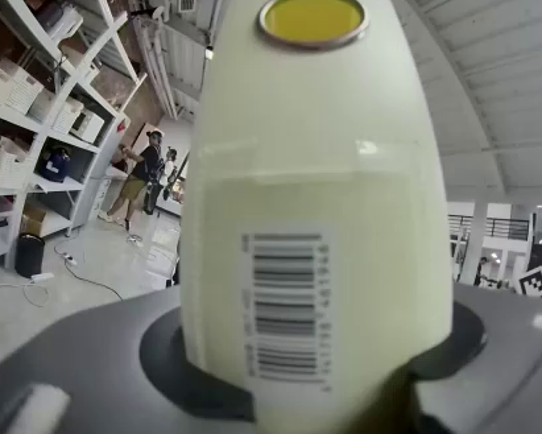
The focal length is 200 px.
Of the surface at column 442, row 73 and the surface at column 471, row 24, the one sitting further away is the surface at column 442, row 73.
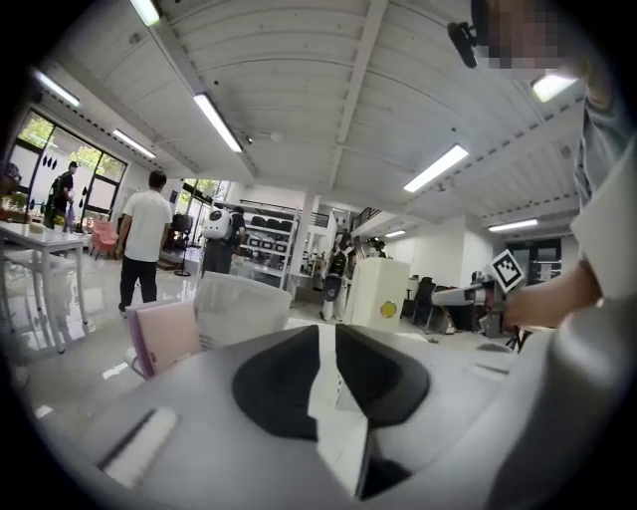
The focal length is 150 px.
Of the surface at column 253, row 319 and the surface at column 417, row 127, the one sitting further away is the surface at column 417, row 127.
